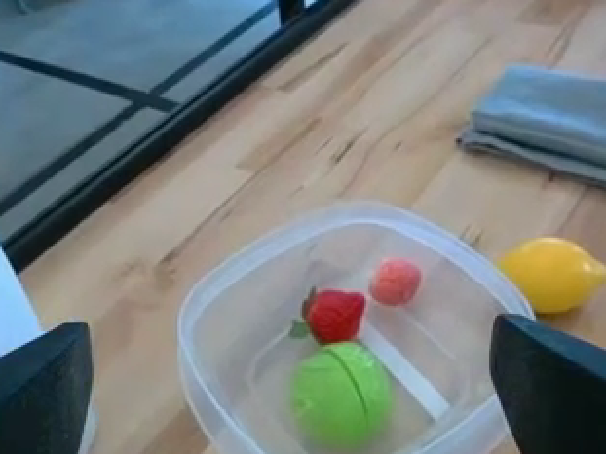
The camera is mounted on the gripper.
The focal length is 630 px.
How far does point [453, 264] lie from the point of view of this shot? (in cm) About 37.2 centimetres.
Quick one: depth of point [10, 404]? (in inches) 2.8 inches from the camera.
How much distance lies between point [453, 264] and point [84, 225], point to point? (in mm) Around 301 millimetres, point to point.
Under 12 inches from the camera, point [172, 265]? Nope.
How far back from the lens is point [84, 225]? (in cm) Maybe 51.0 centimetres.
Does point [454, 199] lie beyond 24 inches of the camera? Nope.
